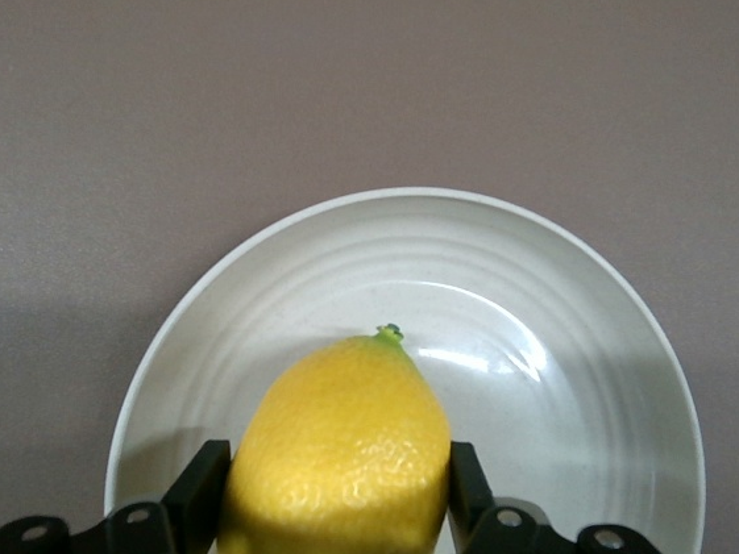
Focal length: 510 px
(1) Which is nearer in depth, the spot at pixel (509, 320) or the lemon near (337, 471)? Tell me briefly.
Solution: The lemon near (337, 471) is in front.
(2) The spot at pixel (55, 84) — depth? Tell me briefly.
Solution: That's 182 mm.
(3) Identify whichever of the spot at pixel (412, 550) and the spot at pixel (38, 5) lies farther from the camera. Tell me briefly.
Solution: That would be the spot at pixel (38, 5).
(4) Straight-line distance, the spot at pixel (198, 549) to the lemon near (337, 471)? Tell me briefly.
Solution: Straight line: 43 mm.
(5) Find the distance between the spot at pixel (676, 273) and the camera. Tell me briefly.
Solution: About 209 mm.
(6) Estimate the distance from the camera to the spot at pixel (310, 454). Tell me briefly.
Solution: Close to 122 mm.
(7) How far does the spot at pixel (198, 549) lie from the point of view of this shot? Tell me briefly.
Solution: It's about 126 mm away.
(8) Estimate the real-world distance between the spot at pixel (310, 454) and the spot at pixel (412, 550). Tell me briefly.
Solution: Around 34 mm.
